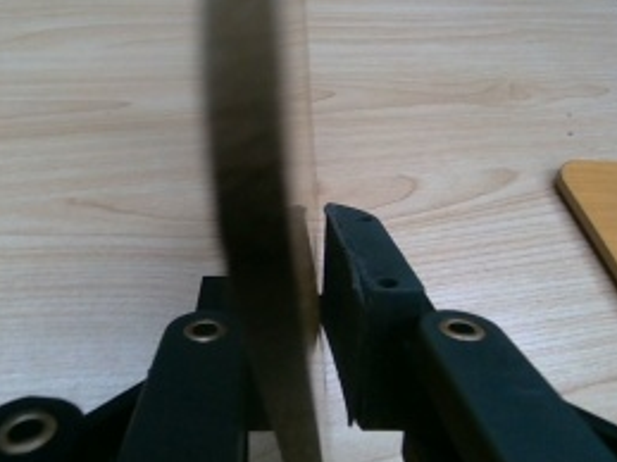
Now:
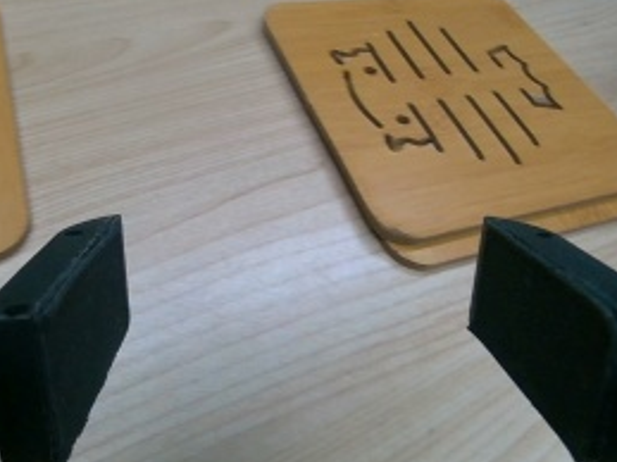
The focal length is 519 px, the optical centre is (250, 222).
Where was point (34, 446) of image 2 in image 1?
on the gripper
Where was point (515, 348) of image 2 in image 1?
on the gripper
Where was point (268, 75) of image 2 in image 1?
[568, 241]
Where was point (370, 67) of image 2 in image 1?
out of view
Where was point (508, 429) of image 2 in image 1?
out of view
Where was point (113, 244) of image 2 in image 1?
on the gripper
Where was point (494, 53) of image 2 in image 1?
out of view
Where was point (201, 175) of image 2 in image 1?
hidden
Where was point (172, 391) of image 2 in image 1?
out of view
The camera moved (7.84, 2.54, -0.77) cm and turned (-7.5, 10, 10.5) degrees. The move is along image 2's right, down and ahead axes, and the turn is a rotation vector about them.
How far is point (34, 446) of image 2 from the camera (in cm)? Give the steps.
Match in image 1: it moves with the camera, so can't triangulate
Depth by eye ≈ 6.9 cm
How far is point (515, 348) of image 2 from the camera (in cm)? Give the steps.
Match in image 1: it moves with the camera, so can't triangulate
Depth by eye ≈ 8.4 cm
